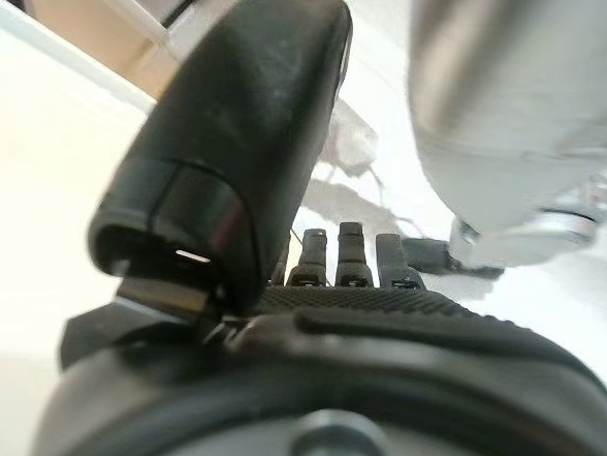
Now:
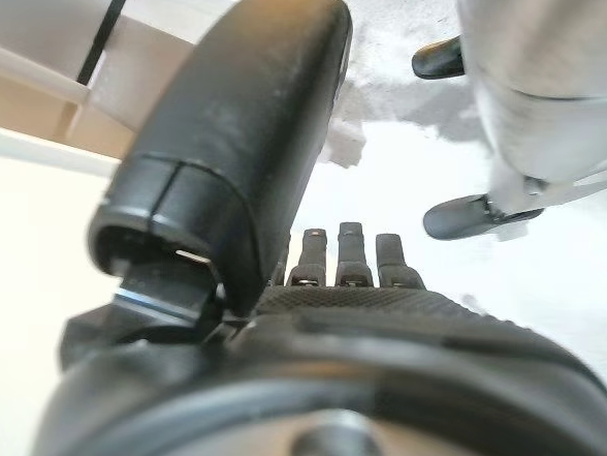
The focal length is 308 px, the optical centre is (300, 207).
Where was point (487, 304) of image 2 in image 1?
hidden
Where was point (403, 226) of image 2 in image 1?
hidden
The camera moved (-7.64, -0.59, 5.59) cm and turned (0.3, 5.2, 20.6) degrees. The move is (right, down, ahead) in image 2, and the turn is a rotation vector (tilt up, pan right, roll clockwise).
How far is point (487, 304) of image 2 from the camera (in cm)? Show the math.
Same point in image 1: hidden, so can't triangulate
Estimated depth ≈ 58.3 cm
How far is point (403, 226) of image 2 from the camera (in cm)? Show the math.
Same point in image 1: hidden, so can't triangulate
Estimated depth ≈ 67.3 cm
